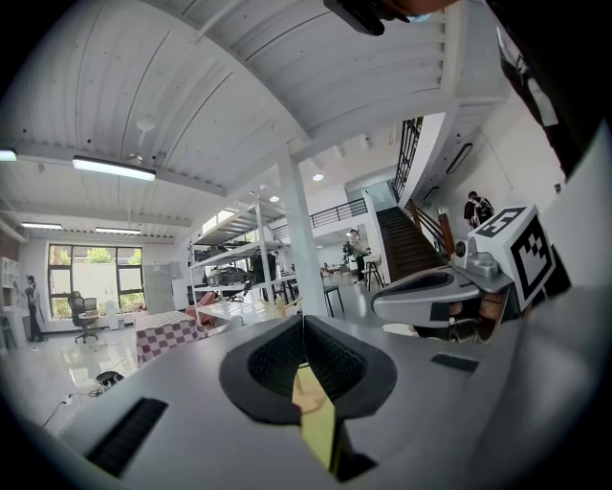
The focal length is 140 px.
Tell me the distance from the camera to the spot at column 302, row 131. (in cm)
150 centimeters
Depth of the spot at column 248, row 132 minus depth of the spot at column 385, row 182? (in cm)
-483 centimeters
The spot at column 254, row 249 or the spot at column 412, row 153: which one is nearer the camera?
the spot at column 254, row 249
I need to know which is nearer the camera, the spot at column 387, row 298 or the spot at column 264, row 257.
the spot at column 387, row 298
